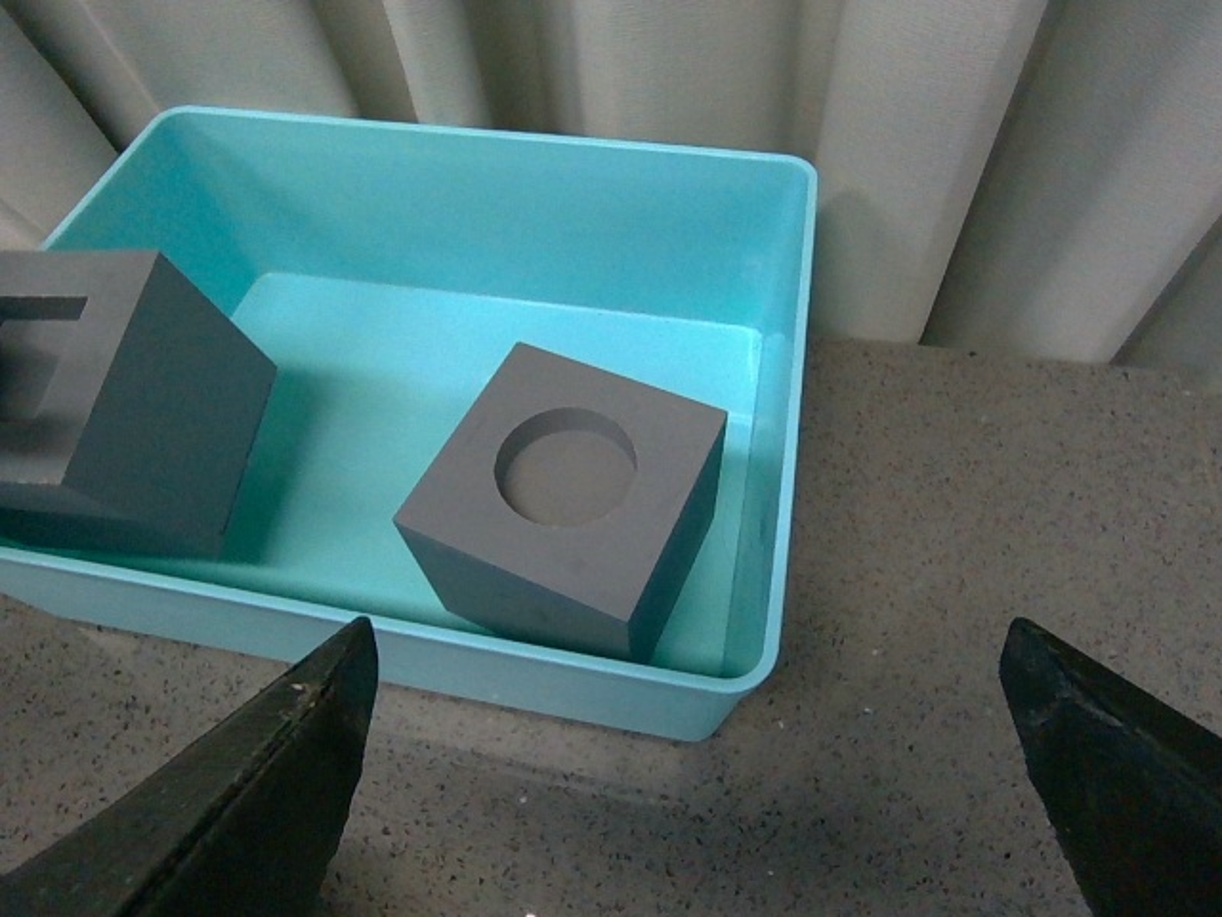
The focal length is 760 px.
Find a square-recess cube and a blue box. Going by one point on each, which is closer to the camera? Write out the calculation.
Square-recess cube: at (134, 390), depth ≈ 27.0 cm
Blue box: at (384, 256), depth ≈ 41.7 cm
Compare the depths: 27.0 < 41.7
Closer to the camera: square-recess cube
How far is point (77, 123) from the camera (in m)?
0.387
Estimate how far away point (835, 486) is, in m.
0.352
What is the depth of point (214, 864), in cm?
6.6
